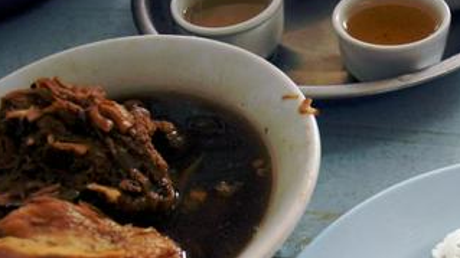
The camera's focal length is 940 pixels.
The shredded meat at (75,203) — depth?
about 352 millimeters

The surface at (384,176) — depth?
about 430 millimeters

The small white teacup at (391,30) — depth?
about 470 millimeters

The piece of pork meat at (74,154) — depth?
about 362 millimeters

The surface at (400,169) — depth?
about 433 millimeters

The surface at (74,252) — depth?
about 318 millimeters

